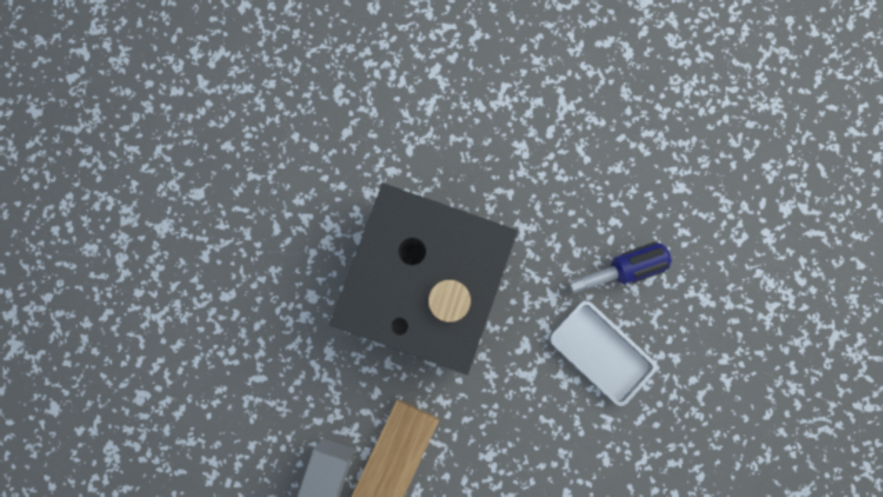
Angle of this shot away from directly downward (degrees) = 5
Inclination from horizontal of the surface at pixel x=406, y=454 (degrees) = 0
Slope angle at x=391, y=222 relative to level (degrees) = 0
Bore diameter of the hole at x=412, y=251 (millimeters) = 19
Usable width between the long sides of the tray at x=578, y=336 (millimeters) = 38
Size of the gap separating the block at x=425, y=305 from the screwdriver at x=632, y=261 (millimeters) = 54
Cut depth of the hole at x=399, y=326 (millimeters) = 12
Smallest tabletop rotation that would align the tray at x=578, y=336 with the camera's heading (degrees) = 46
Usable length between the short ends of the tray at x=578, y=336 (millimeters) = 70
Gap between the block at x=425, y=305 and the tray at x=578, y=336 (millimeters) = 55
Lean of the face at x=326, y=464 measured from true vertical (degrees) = 89
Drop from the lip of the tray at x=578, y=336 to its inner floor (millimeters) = 8
